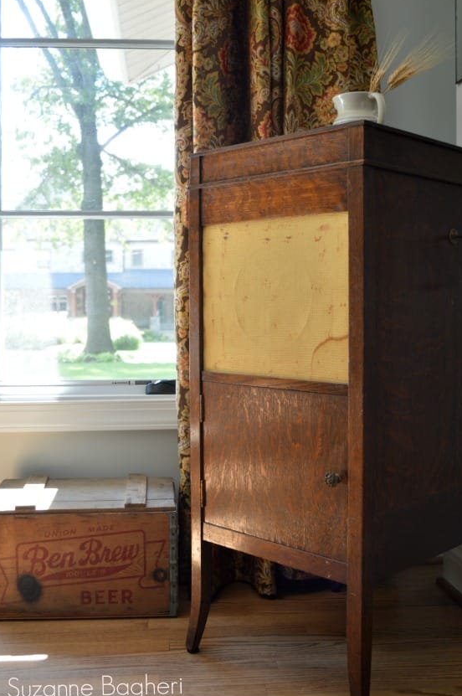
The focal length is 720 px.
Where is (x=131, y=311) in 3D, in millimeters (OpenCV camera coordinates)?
(-335, -122, 2439)

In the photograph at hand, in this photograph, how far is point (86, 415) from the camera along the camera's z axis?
231 cm

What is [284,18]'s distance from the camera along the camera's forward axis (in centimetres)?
209

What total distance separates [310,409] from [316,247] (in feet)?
1.11

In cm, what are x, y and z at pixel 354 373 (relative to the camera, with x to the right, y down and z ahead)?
(24, 5, 143)

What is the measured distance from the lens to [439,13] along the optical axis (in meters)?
2.32

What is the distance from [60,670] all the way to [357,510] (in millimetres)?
835

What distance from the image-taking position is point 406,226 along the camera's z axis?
1487 mm

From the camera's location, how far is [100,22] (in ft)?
7.68

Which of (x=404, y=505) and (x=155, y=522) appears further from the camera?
(x=155, y=522)

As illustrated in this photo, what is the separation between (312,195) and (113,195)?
1103 mm

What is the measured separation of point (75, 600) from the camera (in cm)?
200

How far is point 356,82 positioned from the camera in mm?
2180

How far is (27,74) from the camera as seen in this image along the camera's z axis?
7.68 ft

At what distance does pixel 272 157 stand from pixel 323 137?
0.14 metres

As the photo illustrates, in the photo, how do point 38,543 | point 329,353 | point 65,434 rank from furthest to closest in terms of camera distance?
point 65,434, point 38,543, point 329,353

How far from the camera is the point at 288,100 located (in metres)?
2.08

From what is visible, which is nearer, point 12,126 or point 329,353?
point 329,353

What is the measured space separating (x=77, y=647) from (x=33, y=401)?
79 centimetres

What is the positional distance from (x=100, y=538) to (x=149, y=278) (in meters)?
0.88

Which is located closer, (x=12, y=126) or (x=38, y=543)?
(x=38, y=543)

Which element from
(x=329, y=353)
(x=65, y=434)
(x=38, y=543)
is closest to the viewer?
(x=329, y=353)

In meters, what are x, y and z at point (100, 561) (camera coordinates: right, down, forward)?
(-0.36, 0.59, 1.99)
